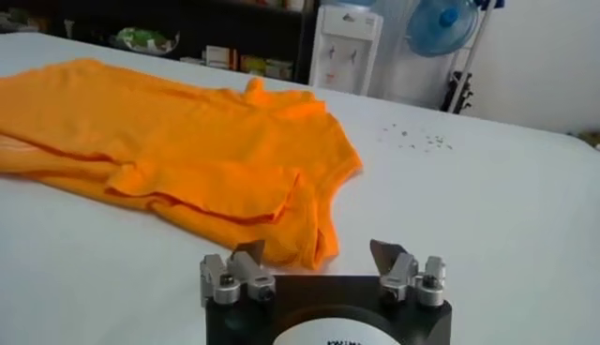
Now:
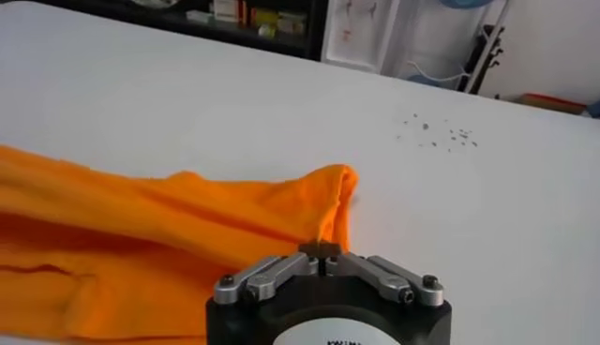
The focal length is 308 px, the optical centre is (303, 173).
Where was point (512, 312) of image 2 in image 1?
[493, 272]
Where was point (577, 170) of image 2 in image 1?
[543, 168]
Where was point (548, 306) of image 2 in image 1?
[527, 268]
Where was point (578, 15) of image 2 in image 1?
[533, 65]
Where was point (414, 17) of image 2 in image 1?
[391, 64]
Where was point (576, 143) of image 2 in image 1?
[540, 149]
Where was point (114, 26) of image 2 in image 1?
[115, 53]
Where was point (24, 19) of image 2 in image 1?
[30, 45]
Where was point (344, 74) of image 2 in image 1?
[328, 94]
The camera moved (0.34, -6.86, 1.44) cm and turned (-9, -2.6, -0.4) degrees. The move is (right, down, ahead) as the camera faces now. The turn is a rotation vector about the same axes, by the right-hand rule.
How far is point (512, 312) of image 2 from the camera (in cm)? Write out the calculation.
Match in image 1: (493, 272)
Lens distortion: small
Without the rotation = (493, 272) rotated by (9, 2.6, 0.4) degrees = (505, 224)
Shift in y = 224 − 312 = -88 px
Pixels from centre = 224 − 173 = 51 px
Depth = (focal length × move down − pixels from centre × move ahead) / shift = (308 × (-6.86) − 51 × 1.44) / (-88) = (-2112.88 − 73.44) / (-88) = -2186.32 / (-88) = 24.8 cm
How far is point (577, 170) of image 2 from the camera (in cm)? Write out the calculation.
Match in image 1: (543, 168)
Lens distortion: small
Without the rotation = (543, 168) rotated by (9, 2.6, 0.4) degrees = (570, 120)
Shift in y = 120 − 170 = -50 px
Pixels from centre = 120 − 173 = -53 px
Depth = (focal length × move down − pixels from centre × move ahead) / shift = (308 × (-6.86) − (-53) × 1.44) / (-50) = (-2112.88 − (-76.32)) / (-50) = -2036.56 / (-50) = 40.7 cm
